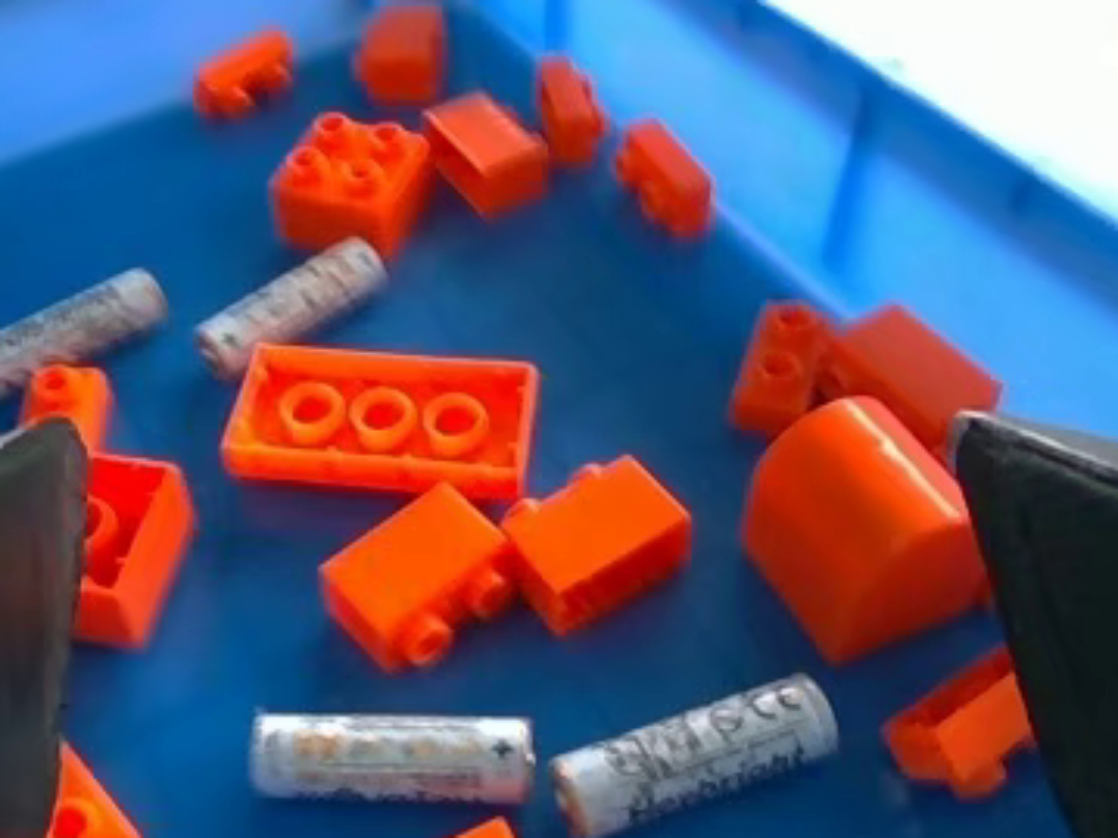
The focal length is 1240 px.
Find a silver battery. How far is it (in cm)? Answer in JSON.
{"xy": [347, 269], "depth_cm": 28.5}
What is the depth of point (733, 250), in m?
0.292
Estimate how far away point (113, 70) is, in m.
0.344
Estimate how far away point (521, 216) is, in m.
0.310
